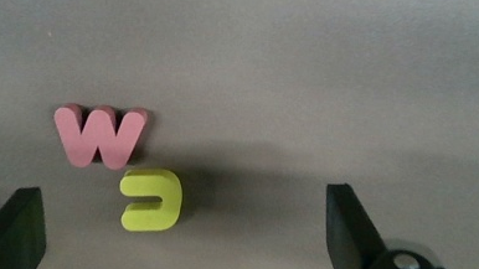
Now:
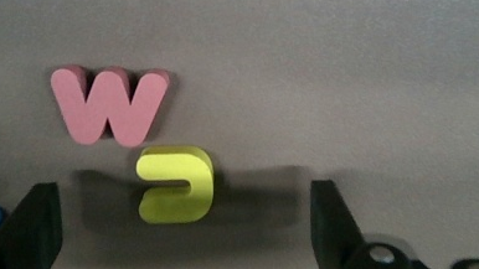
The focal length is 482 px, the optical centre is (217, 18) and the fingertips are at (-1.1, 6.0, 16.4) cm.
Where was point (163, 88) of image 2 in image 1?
[141, 124]
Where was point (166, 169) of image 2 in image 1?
[143, 187]
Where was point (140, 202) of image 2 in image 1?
[123, 213]
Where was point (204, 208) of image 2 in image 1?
[173, 219]
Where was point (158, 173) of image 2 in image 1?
[137, 191]
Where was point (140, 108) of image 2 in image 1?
[124, 139]
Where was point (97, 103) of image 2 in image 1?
[89, 135]
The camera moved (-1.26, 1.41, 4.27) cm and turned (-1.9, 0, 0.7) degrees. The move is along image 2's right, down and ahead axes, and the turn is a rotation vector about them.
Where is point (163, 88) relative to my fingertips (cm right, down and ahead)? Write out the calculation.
Match in image 1: (141, 124)
Lens distortion: small
Corrected for the turn = (141, 124) rotated by (1.9, 0, -0.7) degrees = (143, 108)
Shift in x = 143 − 163 = -20 px
Pixels from centre = 143 − 217 = -74 px
Depth = (focal length × move right − pixels from centre × move ahead) / shift = (482 × (-1.26) − (-74) × 4.27) / (-20) = (-607.32 − (-315.98)) / (-20) = -291.34 / (-20) = 14.6 cm
Right of the camera = (x − centre x) × depth / focal length = (163 − 217) × 14.6 / 482 = -1.6 cm
Down from the camera = (y − centre y) × depth / focal length = (88 − 18) × 14.6 / 482 = 2.1 cm
From the fingertips = (right, down, depth) − fingertips = (-1.6, 2.1, 14.6) − (-1.1, 6.0, 16.4) = (-0.5, -3.9, -1.8) cm
Would closing now pinch that exact spot? no
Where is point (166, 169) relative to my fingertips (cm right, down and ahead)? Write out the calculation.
Match in image 1: (143, 187)
Lens distortion: small
Corrected for the turn = (143, 187) rotated by (1.9, 0, -0.7) degrees = (146, 170)
Shift in x = 146 − 166 = -20 px
Pixels from centre = 146 − 217 = -71 px
Depth = (focal length × move right − pixels from centre × move ahead) / shift = (482 × (-1.26) − (-71) × 4.27) / (-20) = (-607.32 − (-303.17)) / (-20) = -304.15 / (-20) = 15.2 cm
Right of the camera = (x − centre x) × depth / focal length = (166 − 217) × 15.2 / 482 = -1.6 cm
Down from the camera = (y − centre y) × depth / focal length = (169 − 18) × 15.2 / 482 = 4.8 cm
From the fingertips = (right, down, depth) − fingertips = (-1.6, 4.8, 15.2) − (-1.1, 6.0, 16.4) = (-0.5, -1.2, -1.2) cm
Would closing now pinch that exact spot? maybe
